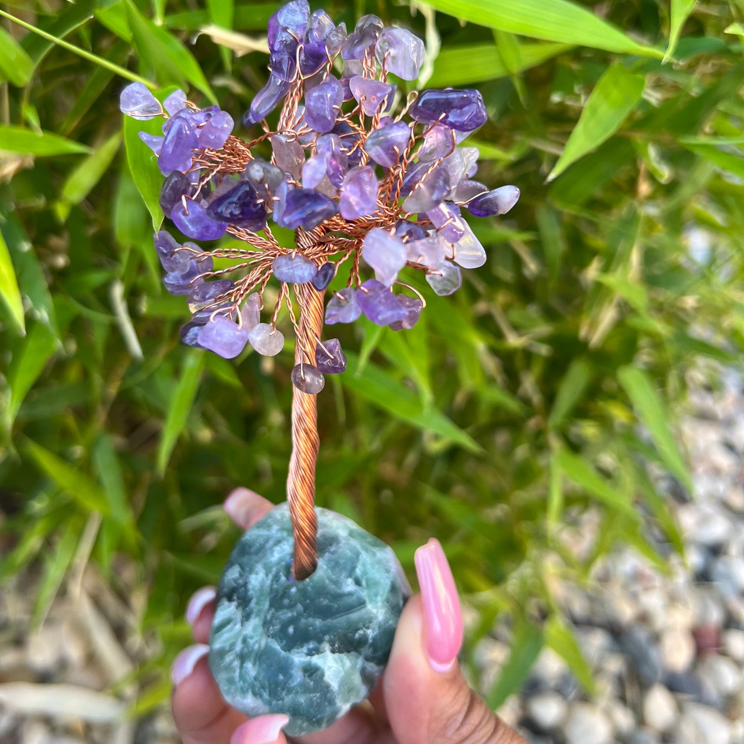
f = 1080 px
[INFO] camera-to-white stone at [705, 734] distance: 0.456 m
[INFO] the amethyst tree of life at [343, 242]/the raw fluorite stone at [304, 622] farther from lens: The raw fluorite stone
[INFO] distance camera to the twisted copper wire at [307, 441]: 0.232 m
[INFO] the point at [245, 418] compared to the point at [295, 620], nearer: The point at [295, 620]
